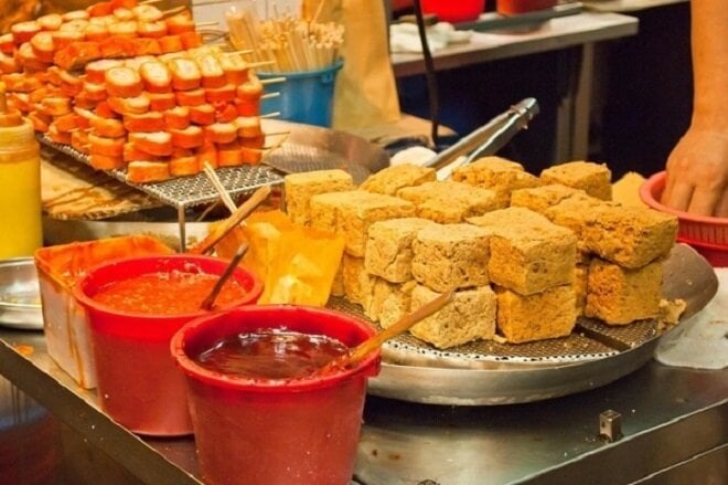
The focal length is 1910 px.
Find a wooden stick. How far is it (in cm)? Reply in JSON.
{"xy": [232, 221], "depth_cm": 203.0}
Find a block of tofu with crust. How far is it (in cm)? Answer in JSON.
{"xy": [528, 250], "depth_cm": 200.4}
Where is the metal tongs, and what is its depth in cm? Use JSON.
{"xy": [484, 138], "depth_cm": 259.5}
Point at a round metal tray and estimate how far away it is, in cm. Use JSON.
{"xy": [541, 360], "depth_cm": 201.8}
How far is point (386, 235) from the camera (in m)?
2.057
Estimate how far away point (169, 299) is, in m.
1.959
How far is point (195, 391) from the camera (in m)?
1.789
